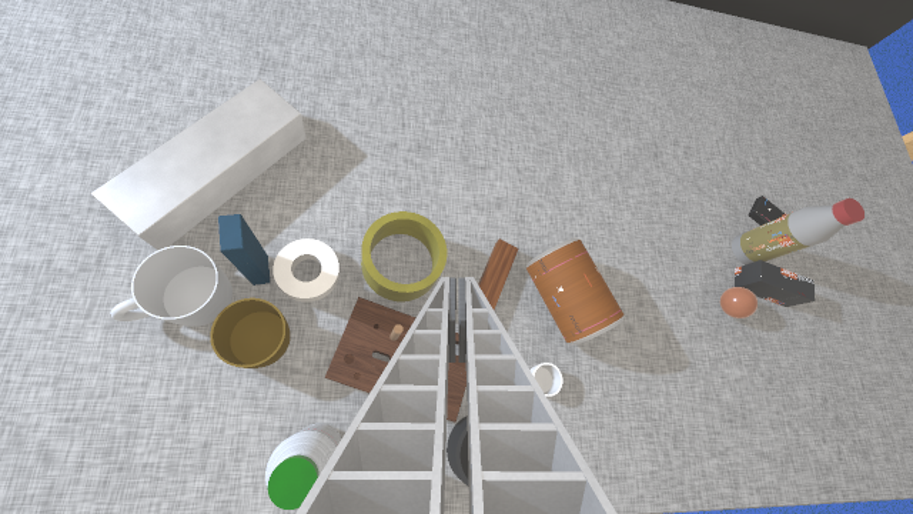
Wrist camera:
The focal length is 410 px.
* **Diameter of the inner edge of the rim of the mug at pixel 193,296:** 6.8 centimeters
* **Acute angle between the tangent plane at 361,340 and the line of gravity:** 90 degrees
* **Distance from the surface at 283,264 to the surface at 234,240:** 10.2 centimeters
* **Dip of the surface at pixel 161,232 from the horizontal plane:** 90 degrees
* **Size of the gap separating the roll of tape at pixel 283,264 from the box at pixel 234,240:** 0.6 centimeters
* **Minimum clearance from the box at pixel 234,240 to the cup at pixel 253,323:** 2.6 centimeters
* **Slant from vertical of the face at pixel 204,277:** 90 degrees
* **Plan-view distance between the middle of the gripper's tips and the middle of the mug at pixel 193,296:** 21.7 centimeters
